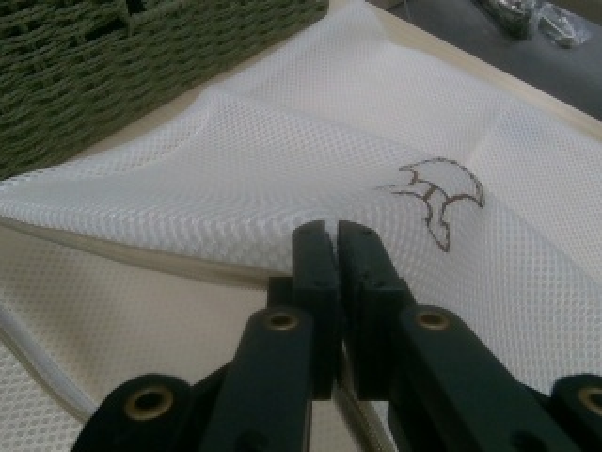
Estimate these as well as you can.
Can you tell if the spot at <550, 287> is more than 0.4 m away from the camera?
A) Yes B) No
B) No
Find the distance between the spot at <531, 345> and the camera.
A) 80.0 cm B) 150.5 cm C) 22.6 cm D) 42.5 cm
C) 22.6 cm
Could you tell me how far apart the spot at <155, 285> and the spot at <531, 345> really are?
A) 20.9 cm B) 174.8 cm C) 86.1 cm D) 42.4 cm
A) 20.9 cm
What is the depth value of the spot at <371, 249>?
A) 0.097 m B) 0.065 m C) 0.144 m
A) 0.097 m
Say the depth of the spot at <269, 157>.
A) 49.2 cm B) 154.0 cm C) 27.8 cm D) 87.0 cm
C) 27.8 cm
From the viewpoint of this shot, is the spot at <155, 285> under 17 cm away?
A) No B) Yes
A) No
